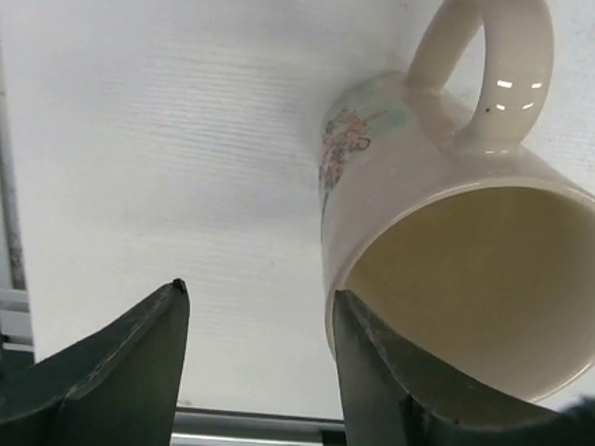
**Could you figure out which of the point at (270, 417) and the point at (44, 157) is farther away?**
the point at (270, 417)

**I want to know how far the point at (167, 198) is from the camera.**
29.4 cm

**Where along the depth axis is the point at (6, 299), counting from the camera?**
34.2 cm

